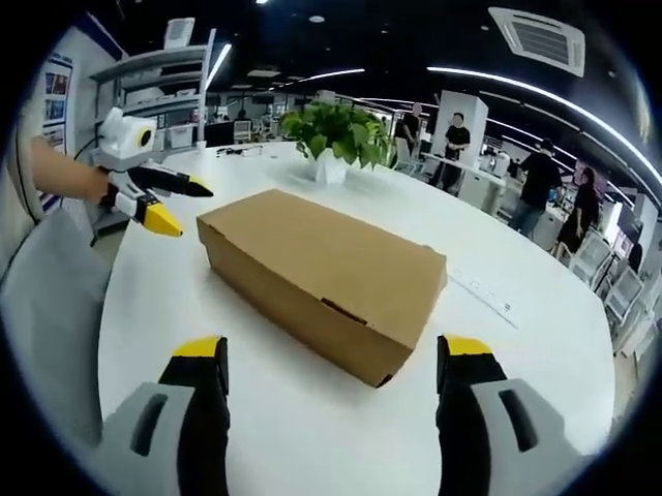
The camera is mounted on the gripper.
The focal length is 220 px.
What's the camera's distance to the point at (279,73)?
approx. 4712 mm
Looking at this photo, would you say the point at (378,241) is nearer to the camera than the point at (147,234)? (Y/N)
Y
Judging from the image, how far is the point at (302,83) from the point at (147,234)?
approx. 7116 mm
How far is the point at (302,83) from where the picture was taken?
approx. 5394 mm
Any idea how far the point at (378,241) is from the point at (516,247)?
approx. 615 mm
